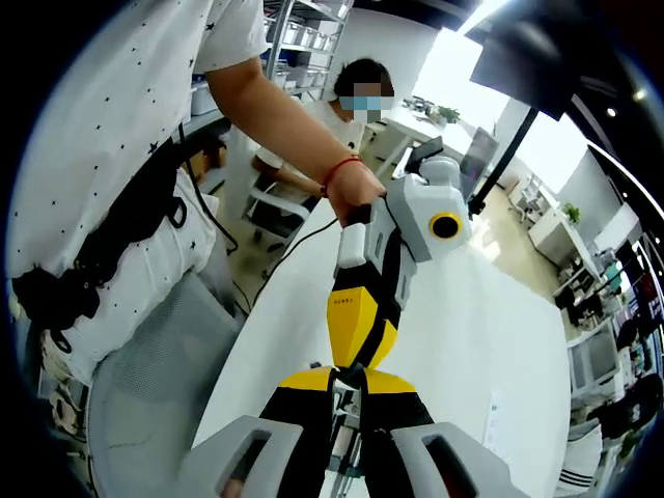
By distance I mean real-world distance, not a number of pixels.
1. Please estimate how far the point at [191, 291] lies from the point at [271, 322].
Around 16.4 cm, point to point.
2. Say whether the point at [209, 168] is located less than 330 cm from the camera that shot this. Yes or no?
Yes
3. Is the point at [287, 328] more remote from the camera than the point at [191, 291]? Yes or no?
Yes
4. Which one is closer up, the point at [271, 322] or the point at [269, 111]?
The point at [269, 111] is closer to the camera.
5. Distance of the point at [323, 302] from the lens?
Close to 43.4 cm.
